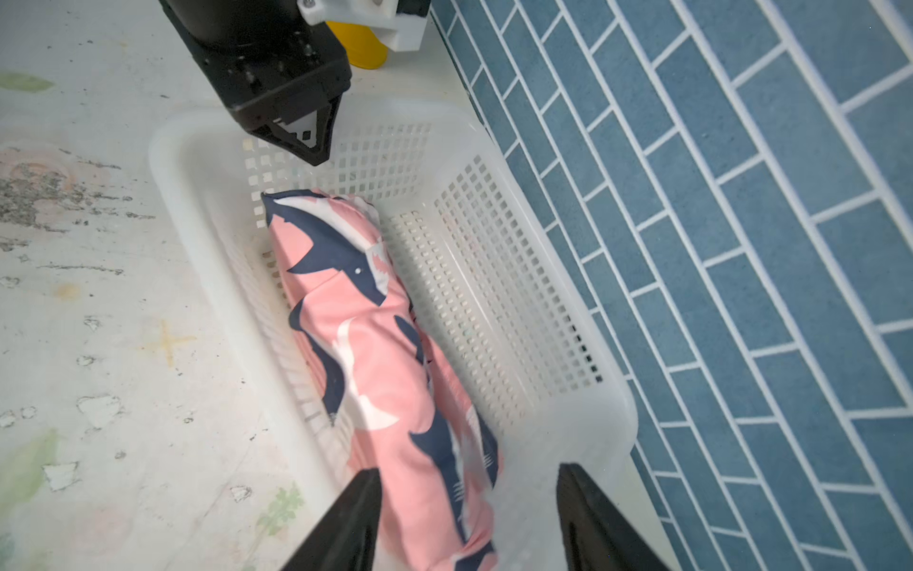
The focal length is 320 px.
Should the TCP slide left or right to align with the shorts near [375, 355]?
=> Left.
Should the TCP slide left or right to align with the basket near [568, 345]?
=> Right.
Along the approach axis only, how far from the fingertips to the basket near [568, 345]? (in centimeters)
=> Around 19.7 centimeters.
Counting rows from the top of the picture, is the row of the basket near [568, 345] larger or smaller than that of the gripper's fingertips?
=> Smaller.
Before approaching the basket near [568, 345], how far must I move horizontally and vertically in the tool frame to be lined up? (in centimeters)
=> 10.7 centimeters to the right, then 9.7 centimeters down.
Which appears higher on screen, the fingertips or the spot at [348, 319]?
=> The spot at [348, 319].
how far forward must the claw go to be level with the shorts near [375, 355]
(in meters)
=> Around 0.116 meters.
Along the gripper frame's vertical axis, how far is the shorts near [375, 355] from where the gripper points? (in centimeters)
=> 4.8 centimeters down.
